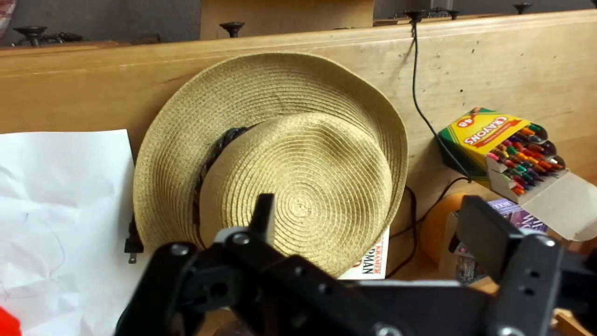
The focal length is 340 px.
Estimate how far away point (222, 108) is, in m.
0.359
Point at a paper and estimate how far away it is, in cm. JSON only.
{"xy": [69, 278], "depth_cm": 36.3}
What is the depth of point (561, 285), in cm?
11.2
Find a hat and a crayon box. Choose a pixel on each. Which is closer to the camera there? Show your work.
Hat: pixel (318, 154), depth ≈ 32.6 cm
Crayon box: pixel (509, 157), depth ≈ 39.9 cm
Depths: 32.6 < 39.9
Closer: hat
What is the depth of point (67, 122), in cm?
32.0
